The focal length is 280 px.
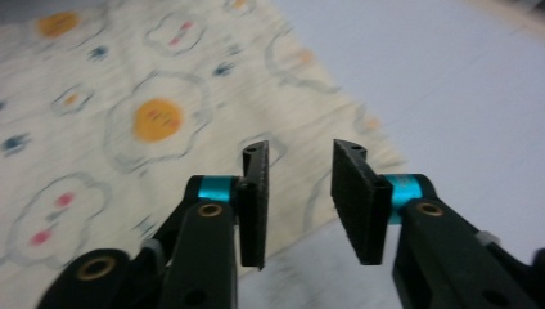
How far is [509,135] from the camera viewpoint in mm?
186

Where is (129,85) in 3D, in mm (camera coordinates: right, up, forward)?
(-113, 54, 219)

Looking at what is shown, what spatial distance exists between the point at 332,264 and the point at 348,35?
0.625 feet

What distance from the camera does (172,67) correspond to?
8.97 inches

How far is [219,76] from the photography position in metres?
0.221

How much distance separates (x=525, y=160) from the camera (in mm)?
177

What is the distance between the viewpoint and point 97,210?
0.548ft

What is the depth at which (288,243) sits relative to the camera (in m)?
0.155

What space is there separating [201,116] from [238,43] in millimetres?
82

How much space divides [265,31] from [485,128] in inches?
7.34

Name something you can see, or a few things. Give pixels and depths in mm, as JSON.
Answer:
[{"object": "cloth", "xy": [129, 97], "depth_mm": 213}]

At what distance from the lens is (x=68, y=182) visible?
6.99 inches

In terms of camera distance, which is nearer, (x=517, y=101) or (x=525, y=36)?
(x=517, y=101)

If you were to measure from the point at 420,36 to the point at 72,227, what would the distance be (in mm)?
294

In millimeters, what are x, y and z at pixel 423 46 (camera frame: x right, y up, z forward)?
(127, 90, 233)

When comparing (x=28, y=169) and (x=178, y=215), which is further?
(x=28, y=169)

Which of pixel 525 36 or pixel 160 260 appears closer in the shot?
pixel 160 260

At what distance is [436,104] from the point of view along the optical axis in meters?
0.201
